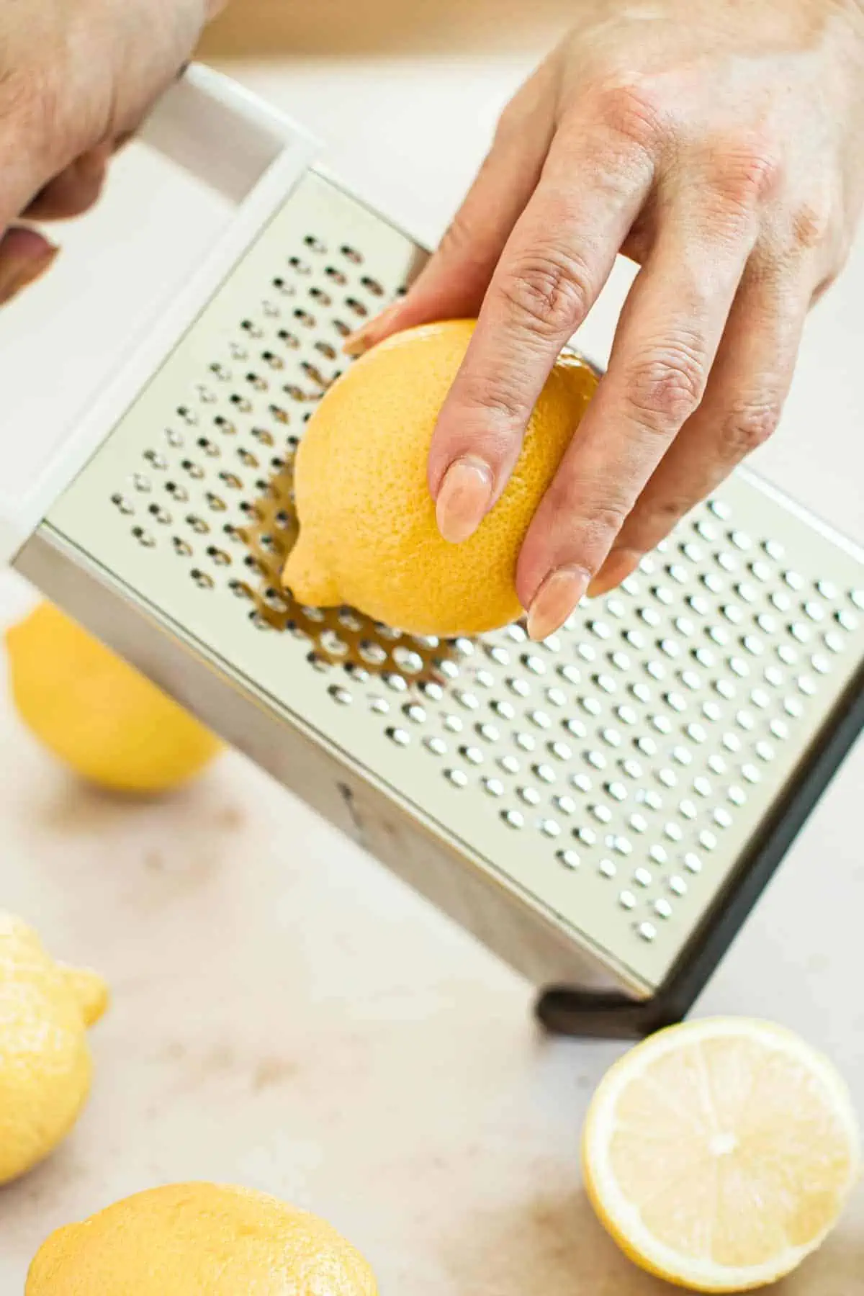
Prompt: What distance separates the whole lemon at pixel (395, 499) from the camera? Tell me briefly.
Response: Somewhere near 41.7 cm.

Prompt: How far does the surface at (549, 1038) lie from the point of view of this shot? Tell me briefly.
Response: 51.9 cm from the camera.

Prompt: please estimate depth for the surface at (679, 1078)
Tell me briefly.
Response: I'd say 46.4 cm.

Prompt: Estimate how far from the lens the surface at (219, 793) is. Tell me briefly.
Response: I'd estimate 56.6 cm.

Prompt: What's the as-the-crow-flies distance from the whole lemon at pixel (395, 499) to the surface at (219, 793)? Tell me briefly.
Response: Roughly 17.1 cm.

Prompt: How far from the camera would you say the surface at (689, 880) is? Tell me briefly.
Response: The camera is 46.9 cm from the surface at (689, 880).

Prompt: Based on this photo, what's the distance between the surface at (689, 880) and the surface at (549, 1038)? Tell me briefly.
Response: I get 7.2 cm.

